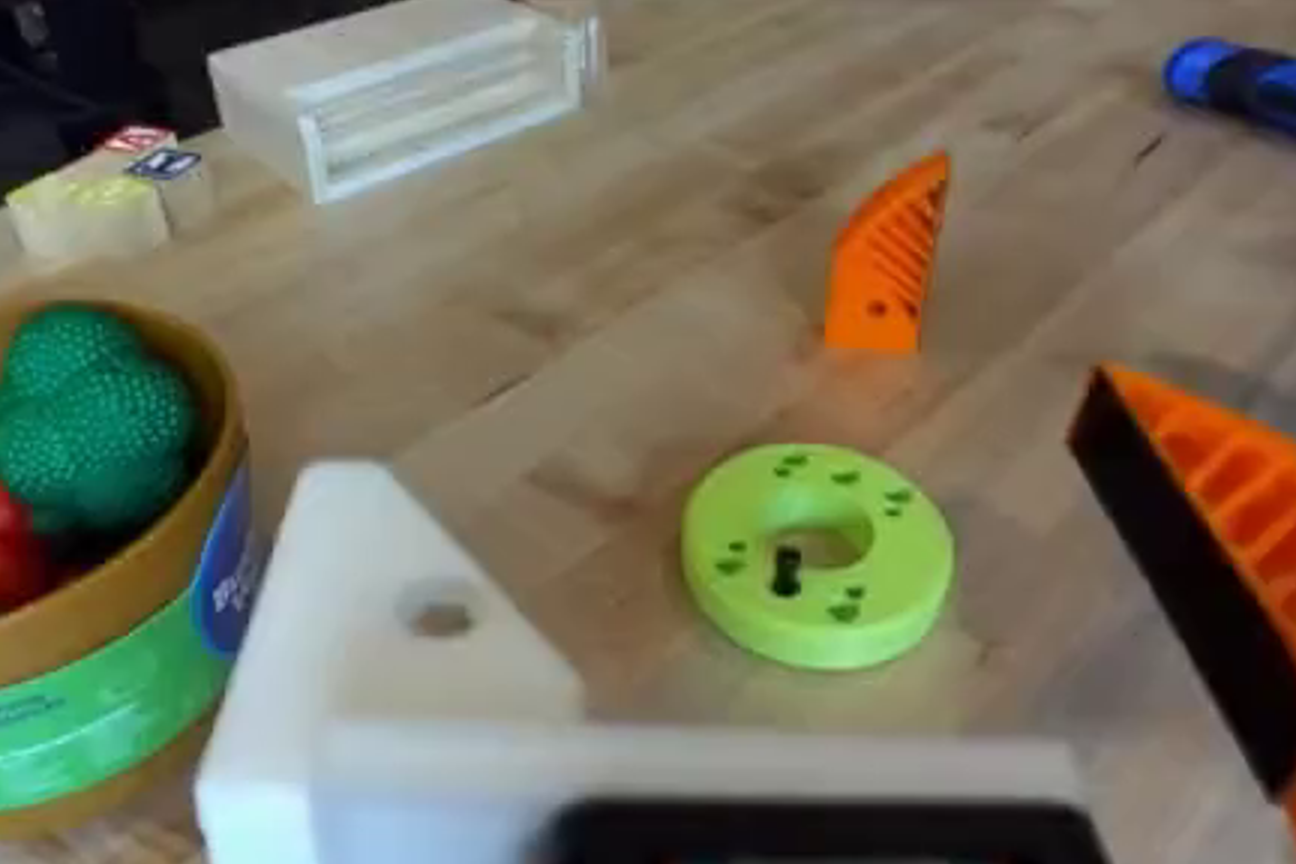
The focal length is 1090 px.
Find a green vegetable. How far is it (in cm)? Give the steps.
Location: (88, 412)
Edges: (93, 310), (93, 529)
Size in the image = 529 - 310 = 219 px
Actual size ≈ 6.4 cm
Depth = focal length * actual size / size in the image = 1090 * 6.4 / 219 = 31.9 cm
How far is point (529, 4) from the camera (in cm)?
69.6
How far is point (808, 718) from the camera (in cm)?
33.7
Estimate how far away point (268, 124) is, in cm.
60.6
